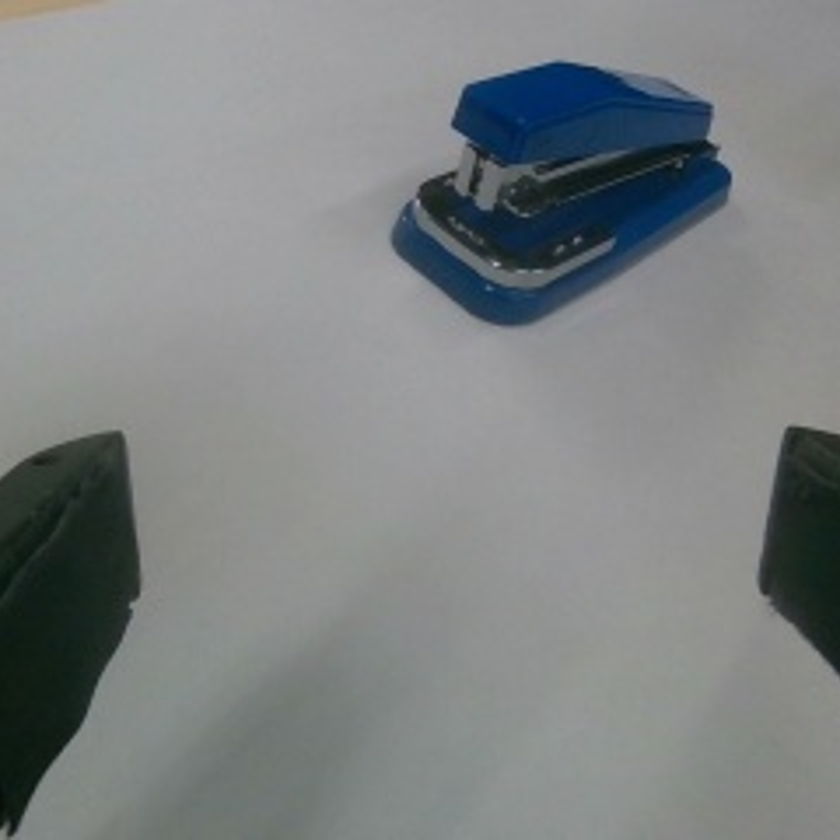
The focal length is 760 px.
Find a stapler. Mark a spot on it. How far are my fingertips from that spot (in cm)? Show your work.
Where the fingertips would meet: at (439, 470), depth ≈ 11.4 cm
Stapler: at (589, 176), depth ≈ 23.7 cm
Ahead = object depth − fingertip depth = 23.7 − 11.4 = 12.3 cm
Right of the fingertips ≈ 5.7 cm
Down from the fingertips ≈ -8.4 cm
Distance = √(ahead² + right² + down²) = √(12.3² + 5.7² + (-8.4)²) = 15.9 cm
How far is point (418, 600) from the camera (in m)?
0.164
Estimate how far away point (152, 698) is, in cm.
14.4
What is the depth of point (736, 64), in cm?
37.3
